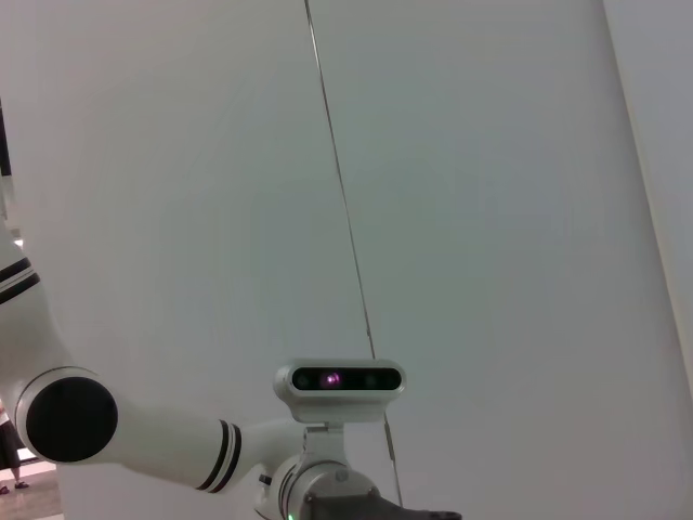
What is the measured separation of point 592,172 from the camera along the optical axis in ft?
2.903

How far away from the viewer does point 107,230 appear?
84.7cm

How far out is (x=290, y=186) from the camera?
2.843 feet

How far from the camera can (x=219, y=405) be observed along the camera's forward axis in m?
0.851

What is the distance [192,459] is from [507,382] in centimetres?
46.6

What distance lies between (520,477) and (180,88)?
2.220ft

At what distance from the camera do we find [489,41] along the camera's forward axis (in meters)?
0.888

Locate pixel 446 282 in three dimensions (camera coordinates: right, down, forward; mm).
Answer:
(124, 28, 876)

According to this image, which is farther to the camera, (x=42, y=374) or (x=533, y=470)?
(x=533, y=470)

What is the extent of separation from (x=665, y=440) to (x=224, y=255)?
24.86 inches

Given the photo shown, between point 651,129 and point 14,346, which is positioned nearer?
point 14,346

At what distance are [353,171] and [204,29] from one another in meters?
0.269

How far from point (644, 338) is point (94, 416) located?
27.43 inches

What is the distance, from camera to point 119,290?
846 millimetres

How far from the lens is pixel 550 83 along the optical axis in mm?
889

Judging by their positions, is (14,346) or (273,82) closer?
(14,346)

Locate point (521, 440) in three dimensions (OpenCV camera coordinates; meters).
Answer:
(0.221, 0.236, 0.872)

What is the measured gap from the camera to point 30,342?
19.30 inches

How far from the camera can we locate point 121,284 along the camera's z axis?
2.778ft

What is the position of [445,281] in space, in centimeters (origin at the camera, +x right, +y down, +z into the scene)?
(12.3, 2.6, 87.6)

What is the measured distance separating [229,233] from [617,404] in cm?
56.2
